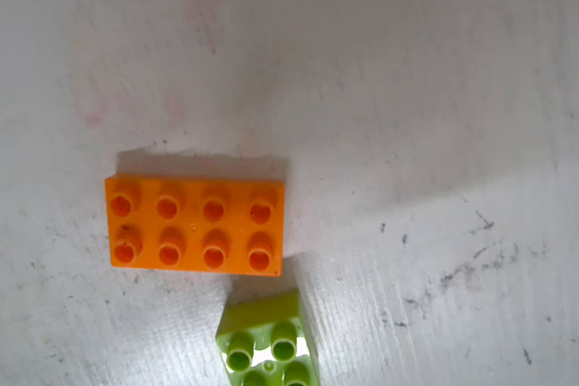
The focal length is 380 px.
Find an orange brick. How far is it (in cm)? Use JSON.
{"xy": [181, 224], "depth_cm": 13.3}
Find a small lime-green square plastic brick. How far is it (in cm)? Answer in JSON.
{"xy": [264, 342], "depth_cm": 13.6}
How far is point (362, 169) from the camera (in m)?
0.144
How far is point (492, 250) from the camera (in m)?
0.149
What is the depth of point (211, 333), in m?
0.161
